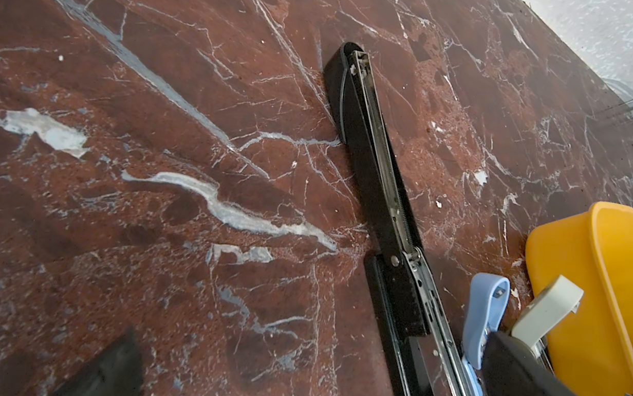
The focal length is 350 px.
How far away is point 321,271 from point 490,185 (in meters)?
0.220

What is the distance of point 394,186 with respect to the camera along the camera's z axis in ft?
0.750

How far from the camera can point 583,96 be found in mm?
586

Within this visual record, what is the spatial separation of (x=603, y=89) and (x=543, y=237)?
546 millimetres

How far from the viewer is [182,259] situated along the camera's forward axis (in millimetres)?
171

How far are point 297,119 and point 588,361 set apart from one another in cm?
28.1

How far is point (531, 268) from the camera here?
0.334 m

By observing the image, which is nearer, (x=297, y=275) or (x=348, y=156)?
(x=297, y=275)

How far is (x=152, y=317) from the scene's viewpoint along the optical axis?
159mm

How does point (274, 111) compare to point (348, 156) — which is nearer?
point (274, 111)

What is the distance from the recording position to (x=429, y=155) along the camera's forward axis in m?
0.302

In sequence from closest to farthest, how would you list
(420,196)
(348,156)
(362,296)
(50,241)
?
(50,241) < (362,296) < (348,156) < (420,196)

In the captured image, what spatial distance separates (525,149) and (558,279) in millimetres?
210

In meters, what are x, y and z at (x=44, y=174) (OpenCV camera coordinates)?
(-0.117, -0.010, 0.147)

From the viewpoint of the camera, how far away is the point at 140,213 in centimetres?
16.5

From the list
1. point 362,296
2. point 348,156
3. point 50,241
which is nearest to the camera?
point 50,241

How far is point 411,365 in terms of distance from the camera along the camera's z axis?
217mm

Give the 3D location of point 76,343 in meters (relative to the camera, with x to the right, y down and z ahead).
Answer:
(-0.095, 0.053, 0.143)

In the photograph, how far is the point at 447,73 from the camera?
35.5cm

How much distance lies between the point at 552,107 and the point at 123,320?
0.566m

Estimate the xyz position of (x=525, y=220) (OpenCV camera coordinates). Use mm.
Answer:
(215, 20, 363)

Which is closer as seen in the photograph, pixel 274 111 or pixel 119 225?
pixel 119 225

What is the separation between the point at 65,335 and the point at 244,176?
0.102 metres
